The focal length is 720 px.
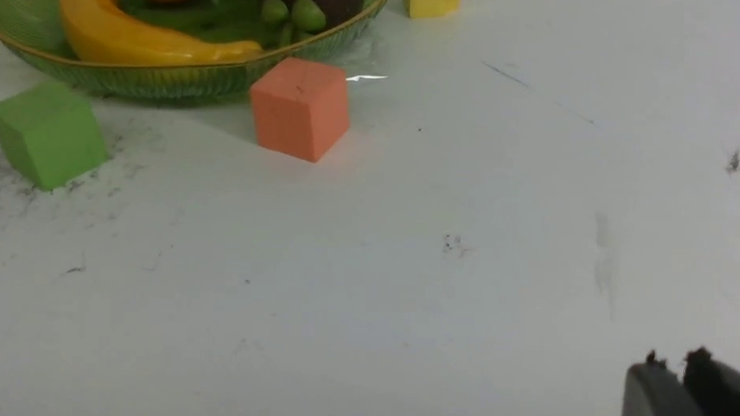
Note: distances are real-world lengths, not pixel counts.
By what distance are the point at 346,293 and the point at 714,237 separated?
16.5cm

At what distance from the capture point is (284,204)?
345 mm

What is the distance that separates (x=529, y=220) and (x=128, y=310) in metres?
0.178

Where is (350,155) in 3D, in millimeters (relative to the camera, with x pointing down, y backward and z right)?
(-27, -373, -10)

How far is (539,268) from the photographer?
305mm

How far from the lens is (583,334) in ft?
0.910

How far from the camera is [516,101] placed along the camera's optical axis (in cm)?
40.6

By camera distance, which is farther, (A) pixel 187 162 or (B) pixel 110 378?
(A) pixel 187 162

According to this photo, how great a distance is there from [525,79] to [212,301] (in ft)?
0.752

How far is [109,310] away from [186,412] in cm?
6.4

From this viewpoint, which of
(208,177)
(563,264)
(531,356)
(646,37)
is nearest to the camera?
(531,356)

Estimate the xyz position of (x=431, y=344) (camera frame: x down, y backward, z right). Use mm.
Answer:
(53, -276, 24)

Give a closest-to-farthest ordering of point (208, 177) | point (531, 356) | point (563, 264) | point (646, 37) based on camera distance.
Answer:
point (531, 356), point (563, 264), point (208, 177), point (646, 37)

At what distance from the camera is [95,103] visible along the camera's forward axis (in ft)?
1.368

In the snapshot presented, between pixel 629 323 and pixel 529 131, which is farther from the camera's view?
pixel 529 131

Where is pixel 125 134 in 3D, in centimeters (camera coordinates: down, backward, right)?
(-3.9, -39.4, -13.0)

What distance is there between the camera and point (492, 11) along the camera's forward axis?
0.489 meters

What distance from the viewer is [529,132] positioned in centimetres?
38.2

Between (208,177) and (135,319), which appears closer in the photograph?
(135,319)

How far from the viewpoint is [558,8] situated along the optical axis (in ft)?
1.608

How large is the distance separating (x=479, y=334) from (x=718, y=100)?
0.221 meters

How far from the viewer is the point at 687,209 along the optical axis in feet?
1.086

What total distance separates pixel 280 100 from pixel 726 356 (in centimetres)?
22.4
